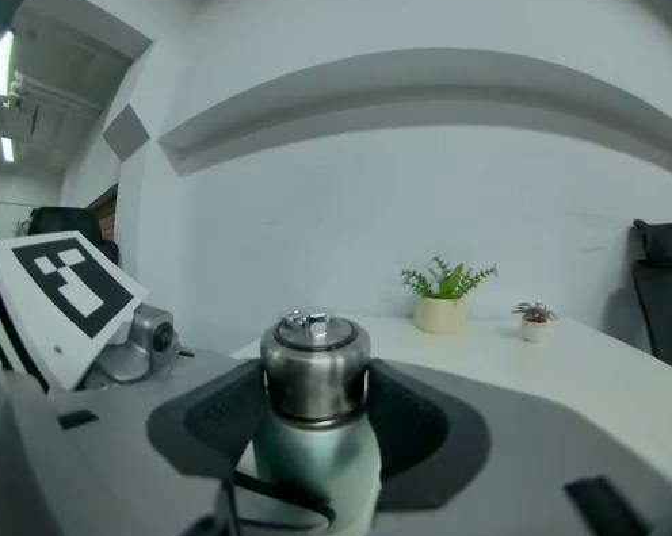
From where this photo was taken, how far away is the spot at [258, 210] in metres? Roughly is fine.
The depth of the spot at [258, 210] is 0.67 meters.
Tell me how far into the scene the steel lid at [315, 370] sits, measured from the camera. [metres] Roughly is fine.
As far as I can tell, the steel lid at [315, 370] is 0.09 meters from the camera.
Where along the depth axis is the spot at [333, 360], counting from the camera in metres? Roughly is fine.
In this image, the depth of the spot at [333, 360] is roughly 0.09 meters.
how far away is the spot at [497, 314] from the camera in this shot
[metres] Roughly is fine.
Relative to the camera, the spot at [497, 314] sits at a depth of 0.51 meters.
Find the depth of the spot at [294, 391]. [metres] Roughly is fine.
Seen from the camera, the spot at [294, 391] lies at a depth of 0.09 meters.
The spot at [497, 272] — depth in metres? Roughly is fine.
Seen from the camera, the spot at [497, 272] lies at a depth of 0.50 meters.
